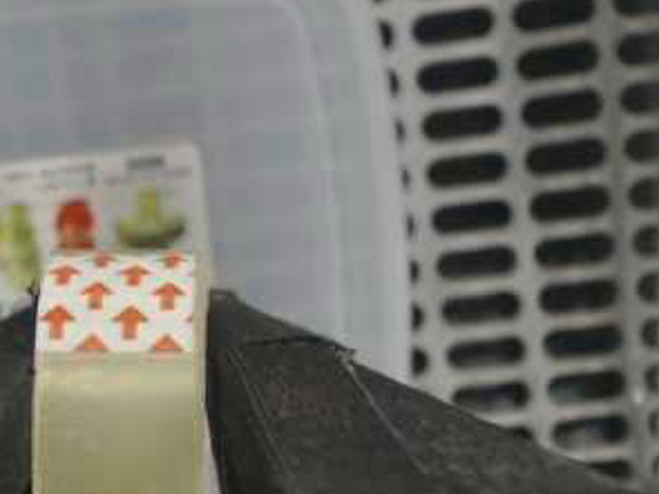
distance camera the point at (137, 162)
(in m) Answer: 0.350 metres.
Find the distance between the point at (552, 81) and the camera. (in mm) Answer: 440 millimetres.
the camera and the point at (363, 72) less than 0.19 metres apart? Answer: No.
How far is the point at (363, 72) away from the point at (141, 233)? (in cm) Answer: 6.7 centimetres.
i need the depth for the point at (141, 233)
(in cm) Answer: 35.3 centimetres.
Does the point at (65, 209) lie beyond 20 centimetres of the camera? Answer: Yes.
